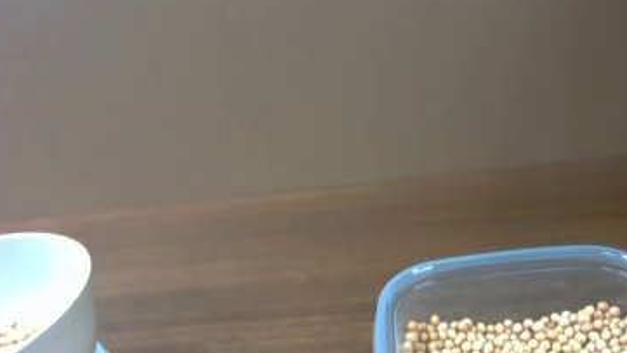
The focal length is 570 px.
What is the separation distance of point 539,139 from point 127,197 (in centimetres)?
46.8

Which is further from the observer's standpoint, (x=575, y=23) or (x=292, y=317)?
(x=575, y=23)

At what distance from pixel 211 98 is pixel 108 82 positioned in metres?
0.10

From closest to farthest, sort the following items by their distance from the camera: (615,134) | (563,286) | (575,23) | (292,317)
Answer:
(563,286) → (292,317) → (575,23) → (615,134)

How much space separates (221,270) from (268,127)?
175 millimetres

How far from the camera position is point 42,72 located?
0.62 m

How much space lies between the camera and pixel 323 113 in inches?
24.03

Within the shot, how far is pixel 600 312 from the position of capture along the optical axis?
0.32 metres

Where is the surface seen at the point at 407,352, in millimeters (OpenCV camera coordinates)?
(54, 100, 314)

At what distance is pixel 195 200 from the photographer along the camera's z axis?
2.186 ft

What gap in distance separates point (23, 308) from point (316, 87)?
333mm

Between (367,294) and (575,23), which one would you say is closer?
(367,294)

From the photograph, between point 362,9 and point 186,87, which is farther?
point 186,87

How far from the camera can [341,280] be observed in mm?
470

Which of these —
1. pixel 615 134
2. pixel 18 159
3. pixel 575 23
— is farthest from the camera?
pixel 18 159

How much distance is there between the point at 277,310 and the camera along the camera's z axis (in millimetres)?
447

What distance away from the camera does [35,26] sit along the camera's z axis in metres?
0.60

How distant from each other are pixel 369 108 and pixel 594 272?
33.2 cm

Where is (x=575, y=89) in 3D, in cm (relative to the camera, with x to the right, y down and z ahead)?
(28.2, -9.4, 57.4)

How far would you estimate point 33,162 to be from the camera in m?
0.66

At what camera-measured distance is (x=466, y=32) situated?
56.1 centimetres

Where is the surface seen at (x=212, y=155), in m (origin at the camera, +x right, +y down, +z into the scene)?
(-0.107, -0.022, 0.641)

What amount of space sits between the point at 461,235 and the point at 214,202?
29.1 cm
